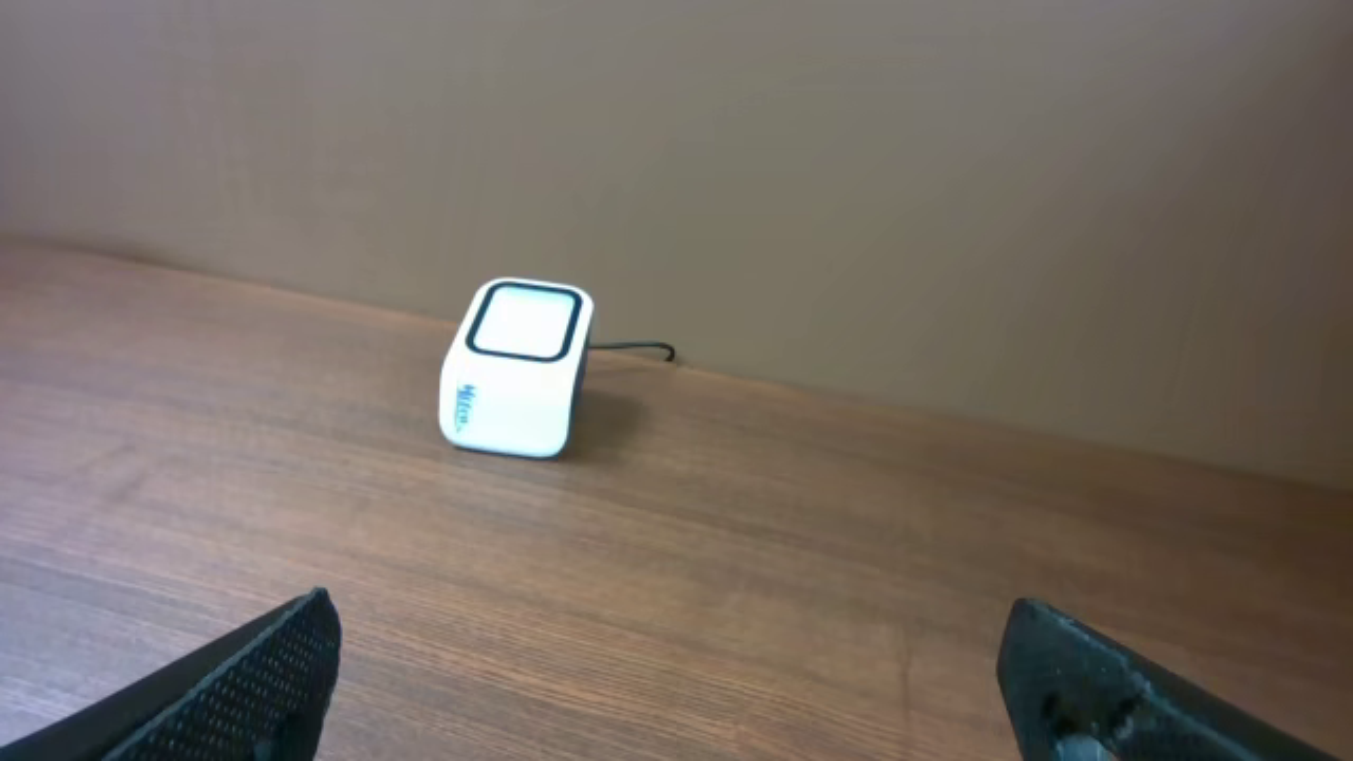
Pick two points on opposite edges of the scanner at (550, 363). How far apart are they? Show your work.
Actual size ≈ 13.4 cm
Edges: (494, 454), (591, 300)
Size in pixels = √((591 - 494)² + (454 - 300)²) = 182 px
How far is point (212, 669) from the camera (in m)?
0.070
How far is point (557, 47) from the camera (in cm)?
55.4
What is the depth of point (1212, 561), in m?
0.456
